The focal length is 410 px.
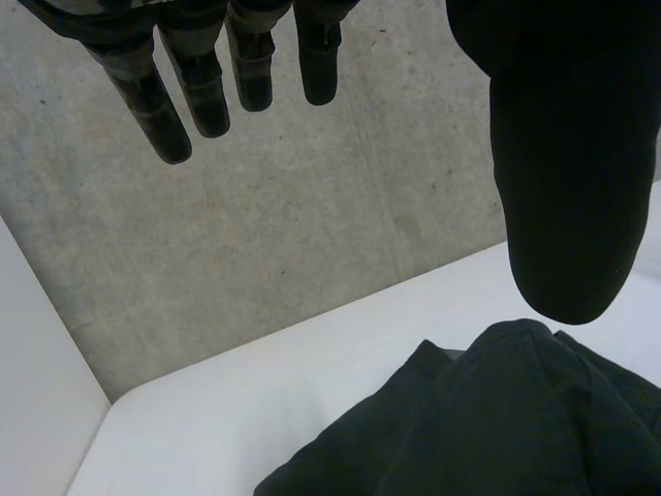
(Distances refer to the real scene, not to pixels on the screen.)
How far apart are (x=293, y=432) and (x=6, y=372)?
1.190ft

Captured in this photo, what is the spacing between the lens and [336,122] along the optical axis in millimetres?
674

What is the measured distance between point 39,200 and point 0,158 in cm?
7.5

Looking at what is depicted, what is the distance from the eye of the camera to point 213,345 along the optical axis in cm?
72.1

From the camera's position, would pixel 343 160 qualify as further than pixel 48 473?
Yes

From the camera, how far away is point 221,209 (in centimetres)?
66.8

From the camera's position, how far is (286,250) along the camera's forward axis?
0.708 meters

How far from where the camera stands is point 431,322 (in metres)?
0.595

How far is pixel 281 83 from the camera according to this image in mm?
641

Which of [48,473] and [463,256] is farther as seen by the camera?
[463,256]

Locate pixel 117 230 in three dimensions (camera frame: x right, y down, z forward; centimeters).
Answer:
(-34.1, -3.3, 64.2)

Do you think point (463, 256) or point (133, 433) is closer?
point (133, 433)

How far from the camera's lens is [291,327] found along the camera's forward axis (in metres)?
0.734

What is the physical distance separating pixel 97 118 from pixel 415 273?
59.0cm

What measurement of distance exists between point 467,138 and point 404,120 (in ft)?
0.417

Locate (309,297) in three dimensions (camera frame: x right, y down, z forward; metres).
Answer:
(-0.040, 0.083, 0.738)

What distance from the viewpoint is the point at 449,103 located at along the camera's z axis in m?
0.709

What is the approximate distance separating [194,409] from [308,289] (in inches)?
10.66

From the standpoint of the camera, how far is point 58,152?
60.0 cm

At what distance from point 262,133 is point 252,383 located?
38.8 cm

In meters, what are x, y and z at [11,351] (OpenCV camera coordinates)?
(-0.411, 0.129, 0.516)
